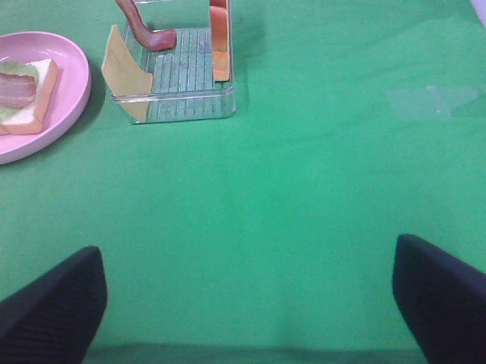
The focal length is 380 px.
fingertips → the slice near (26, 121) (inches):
15.4
